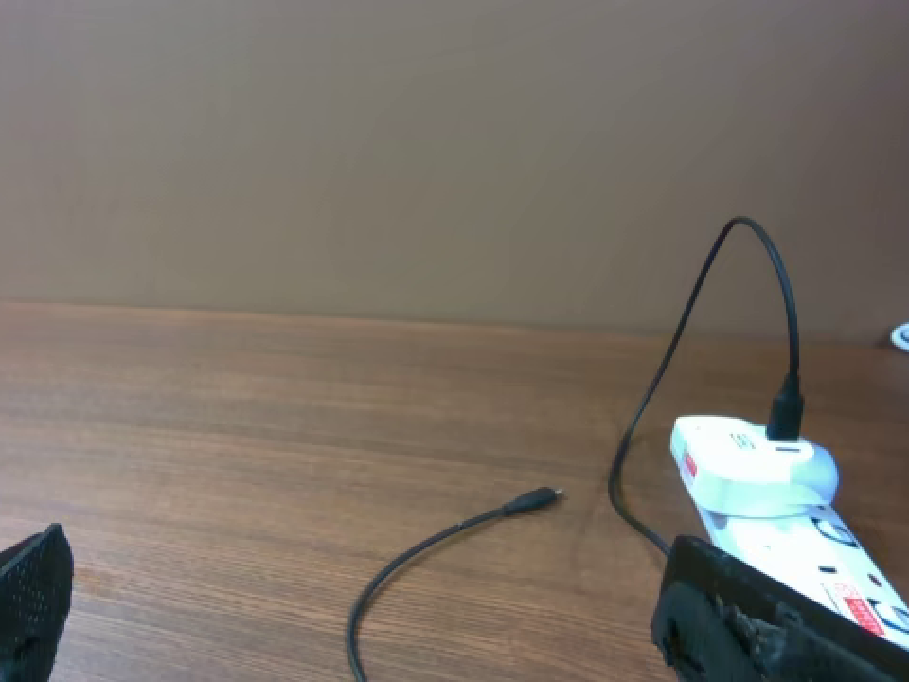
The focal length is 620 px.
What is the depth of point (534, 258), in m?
0.591
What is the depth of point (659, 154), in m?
0.527
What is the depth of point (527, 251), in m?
0.589
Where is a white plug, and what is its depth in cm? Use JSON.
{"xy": [754, 476], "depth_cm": 31.1}
